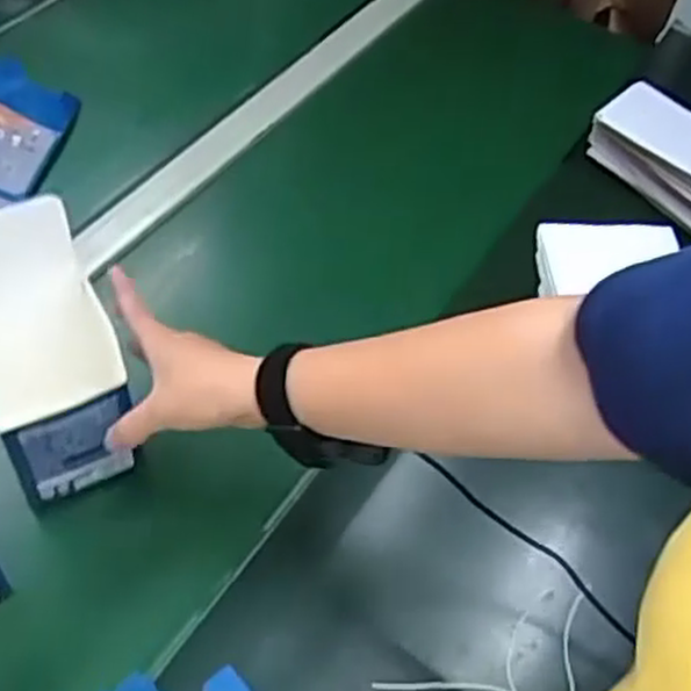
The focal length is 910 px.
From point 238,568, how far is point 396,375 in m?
0.219

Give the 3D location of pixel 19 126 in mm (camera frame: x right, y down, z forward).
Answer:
(-284, -191, 791)

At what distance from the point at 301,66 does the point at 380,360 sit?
526mm

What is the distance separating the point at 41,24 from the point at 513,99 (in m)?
0.518

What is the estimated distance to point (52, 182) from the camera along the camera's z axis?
0.802m

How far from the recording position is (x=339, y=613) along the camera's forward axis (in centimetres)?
61.9

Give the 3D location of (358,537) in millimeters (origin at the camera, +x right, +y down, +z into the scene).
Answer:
(9, 135, 654)

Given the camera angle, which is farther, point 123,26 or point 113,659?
point 123,26

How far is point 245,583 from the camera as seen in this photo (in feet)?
2.046

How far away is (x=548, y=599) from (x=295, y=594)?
0.554 ft

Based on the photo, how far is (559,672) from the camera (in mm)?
583

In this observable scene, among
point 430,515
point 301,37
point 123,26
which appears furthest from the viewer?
point 301,37

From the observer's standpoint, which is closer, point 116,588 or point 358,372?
point 358,372

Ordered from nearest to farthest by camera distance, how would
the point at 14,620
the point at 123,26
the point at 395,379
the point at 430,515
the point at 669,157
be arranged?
the point at 395,379 < the point at 14,620 < the point at 430,515 < the point at 669,157 < the point at 123,26

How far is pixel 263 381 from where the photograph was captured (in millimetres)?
531

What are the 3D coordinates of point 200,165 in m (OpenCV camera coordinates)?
(-0.134, -0.167, 0.840)

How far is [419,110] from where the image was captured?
3.158 ft

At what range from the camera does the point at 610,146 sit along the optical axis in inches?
32.61

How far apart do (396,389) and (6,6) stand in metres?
0.702

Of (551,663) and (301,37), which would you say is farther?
(301,37)

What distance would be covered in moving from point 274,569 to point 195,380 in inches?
6.58

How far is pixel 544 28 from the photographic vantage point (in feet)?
3.479

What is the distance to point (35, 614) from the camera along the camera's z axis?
23.25 inches
